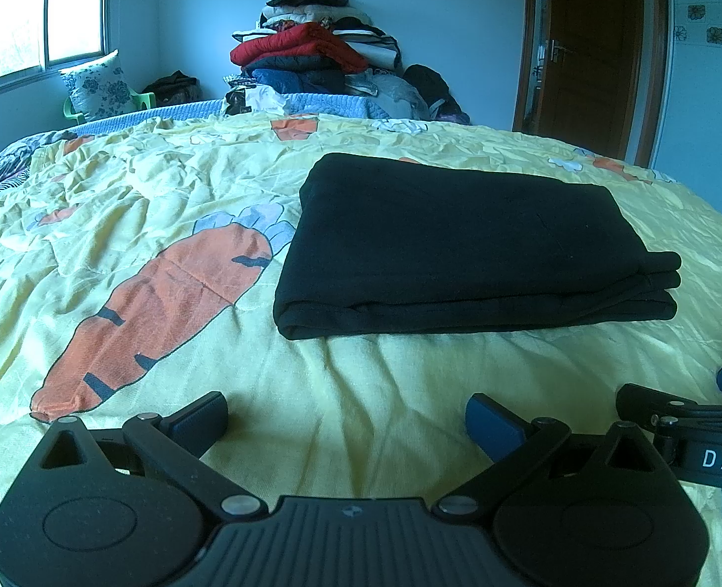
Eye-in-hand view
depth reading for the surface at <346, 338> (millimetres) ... 181
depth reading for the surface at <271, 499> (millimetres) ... 114
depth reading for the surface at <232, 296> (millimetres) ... 207
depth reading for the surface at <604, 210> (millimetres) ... 268
